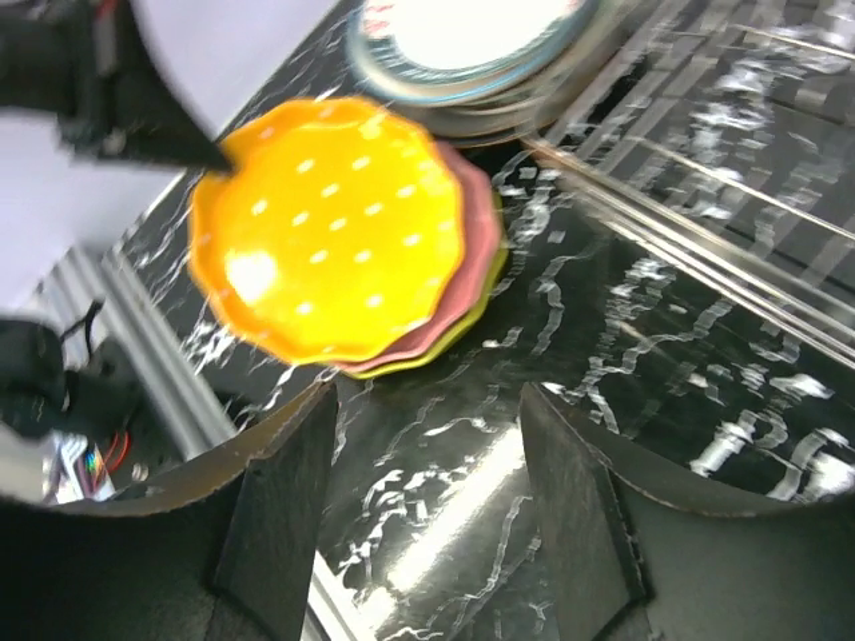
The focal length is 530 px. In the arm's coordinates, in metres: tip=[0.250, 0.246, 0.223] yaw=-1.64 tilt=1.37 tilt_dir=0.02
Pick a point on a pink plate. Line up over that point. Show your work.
Pink plate: pixel (482, 233)
Spot straight below the gripper: (569, 502)
Error right in the image: about -0.031 m
Error up in the image: about 0.184 m
Image right, in the arm's axes = (cos(yaw), sin(yaw)) = (cos(-1.64), sin(-1.64)) = (-0.069, -0.998)
Image up, in the arm's axes = (-sin(yaw), cos(yaw)) = (0.998, -0.069)
Move = error right * image right + error up * image up = -0.031 * (-0.069, -0.998) + 0.184 * (0.998, -0.069) = (0.186, 0.018) m
New position = tip + move = (0.250, 0.246) + (0.186, 0.018) = (0.436, 0.264) m
Distance to move = sqrt(0.186^2 + 0.018^2) = 0.187 m
Already lined up (within 0.02 m)? 0.187 >= 0.02, so no
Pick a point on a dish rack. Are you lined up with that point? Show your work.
Dish rack: pixel (681, 170)
Spot straight below the gripper: (569, 502)
Error right in the image: about 0.110 m
Error up in the image: about 0.218 m
Image right, in the arm's axes = (cos(yaw), sin(yaw)) = (cos(-1.64), sin(-1.64)) = (-0.069, -0.998)
Image up, in the arm's axes = (-sin(yaw), cos(yaw)) = (0.998, -0.069)
Move = error right * image right + error up * image up = 0.110 * (-0.069, -0.998) + 0.218 * (0.998, -0.069) = (0.210, -0.125) m
New position = tip + move = (0.250, 0.246) + (0.210, -0.125) = (0.460, 0.121) m
Distance to move = sqrt(0.210^2 + (-0.125)^2) = 0.244 m
Lined up (within 0.02 m)? 0.244 >= 0.02, so no
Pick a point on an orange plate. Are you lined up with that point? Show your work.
Orange plate: pixel (327, 247)
Spot straight below the gripper: (569, 502)
Error right in the image: about -0.139 m
Error up in the image: about 0.179 m
Image right, in the arm's axes = (cos(yaw), sin(yaw)) = (cos(-1.64), sin(-1.64)) = (-0.069, -0.998)
Image up, in the arm's axes = (-sin(yaw), cos(yaw)) = (0.998, -0.069)
Move = error right * image right + error up * image up = -0.139 * (-0.069, -0.998) + 0.179 * (0.998, -0.069) = (0.188, 0.126) m
New position = tip + move = (0.250, 0.246) + (0.188, 0.126) = (0.438, 0.372) m
Distance to move = sqrt(0.188^2 + 0.126^2) = 0.226 m
Lined up (within 0.02 m)? 0.226 >= 0.02, so no
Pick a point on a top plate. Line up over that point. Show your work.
Top plate: pixel (422, 52)
Spot straight below the gripper: (569, 502)
Error right in the image: about -0.055 m
Error up in the image: about 0.335 m
Image right, in the arm's axes = (cos(yaw), sin(yaw)) = (cos(-1.64), sin(-1.64)) = (-0.069, -0.998)
Image up, in the arm's axes = (-sin(yaw), cos(yaw)) = (0.998, -0.069)
Move = error right * image right + error up * image up = -0.055 * (-0.069, -0.998) + 0.335 * (0.998, -0.069) = (0.338, 0.032) m
New position = tip + move = (0.250, 0.246) + (0.338, 0.032) = (0.588, 0.278) m
Distance to move = sqrt(0.338^2 + 0.032^2) = 0.340 m
Already lined up (within 0.02 m)? 0.340 >= 0.02, so no
